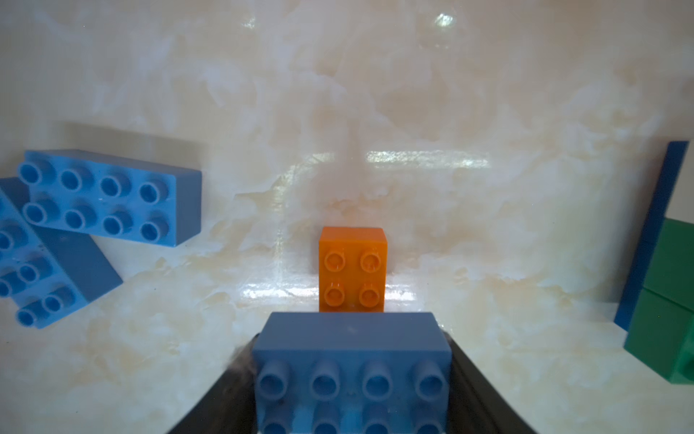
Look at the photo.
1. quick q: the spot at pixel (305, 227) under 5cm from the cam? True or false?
false
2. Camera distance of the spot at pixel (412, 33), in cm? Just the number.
11.1
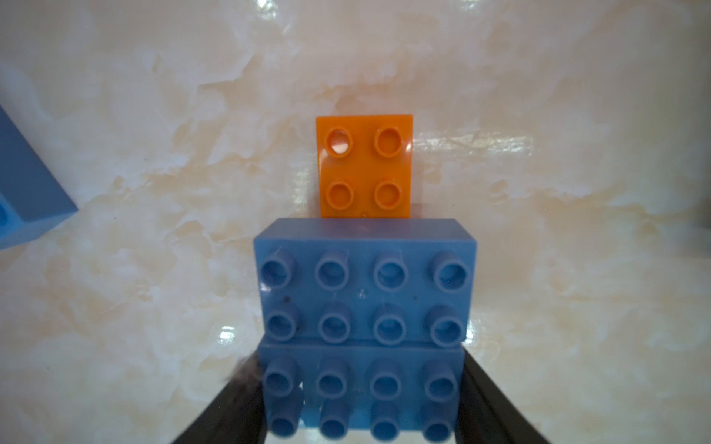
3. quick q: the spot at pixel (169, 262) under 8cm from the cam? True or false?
false
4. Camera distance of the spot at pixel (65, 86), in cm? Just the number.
10.3
